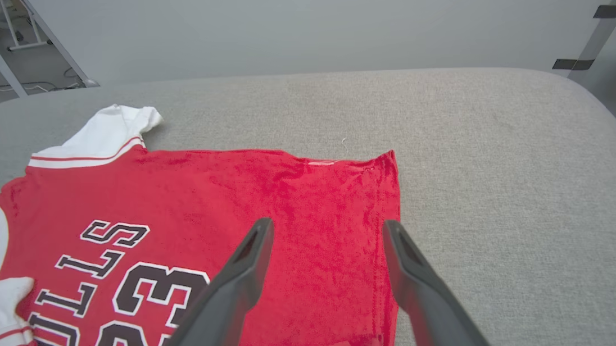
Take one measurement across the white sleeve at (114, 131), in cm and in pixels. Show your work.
Actual span ~ 15.9 cm
Edges: (38, 167), (157, 111)
Apparent span = sqrt((157 - 38)**2 + (167 - 111)**2) = 132 px
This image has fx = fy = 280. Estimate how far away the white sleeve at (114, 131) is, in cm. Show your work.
Distance = focal length * actual span / apparent span = 280 * 15.9 / 132 = 33.7 cm
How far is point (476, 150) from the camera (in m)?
0.280
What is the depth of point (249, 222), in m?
0.245
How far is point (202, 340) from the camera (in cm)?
6.0
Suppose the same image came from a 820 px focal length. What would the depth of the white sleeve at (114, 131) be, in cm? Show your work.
Distance = focal length * actual span / apparent span = 820 * 15.9 / 132 = 98.8 cm
